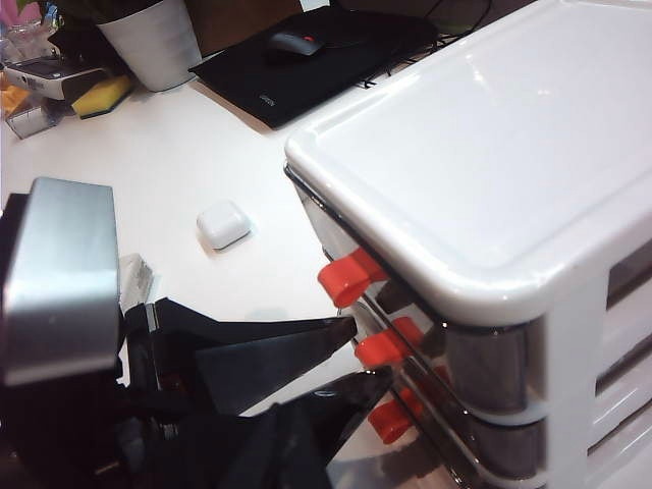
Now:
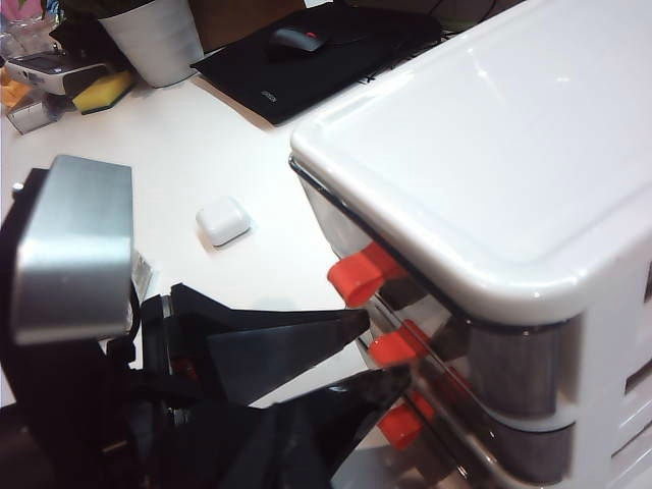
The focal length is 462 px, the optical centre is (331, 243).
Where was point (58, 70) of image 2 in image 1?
[57, 75]
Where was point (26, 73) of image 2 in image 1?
[25, 78]
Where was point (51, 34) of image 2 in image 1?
[49, 39]
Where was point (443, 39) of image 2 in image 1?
[439, 42]
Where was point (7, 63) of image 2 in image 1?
[6, 68]
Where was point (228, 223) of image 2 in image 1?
[228, 227]
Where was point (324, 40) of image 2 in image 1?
[321, 44]
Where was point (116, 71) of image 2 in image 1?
[115, 76]
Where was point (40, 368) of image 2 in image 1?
on the gripper
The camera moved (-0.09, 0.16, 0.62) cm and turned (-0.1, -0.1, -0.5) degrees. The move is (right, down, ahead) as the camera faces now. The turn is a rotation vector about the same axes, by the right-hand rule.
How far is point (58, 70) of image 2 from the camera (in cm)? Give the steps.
In image 1: (57, 75)
Lens distortion: small
Without the rotation = (57, 75) rotated by (0.1, 0.1, 0.5) degrees = (59, 72)
Shift in y = 72 − 70 = 2 px, too small to triangulate
Depth by eye ≈ 89.1 cm
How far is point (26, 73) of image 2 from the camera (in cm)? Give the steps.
In image 1: (25, 78)
Lens distortion: small
Without the rotation = (25, 78) rotated by (0.1, 0.1, 0.5) degrees = (27, 75)
Shift in y = 75 − 73 = 2 px, too small to triangulate
Depth by eye ≈ 91.0 cm
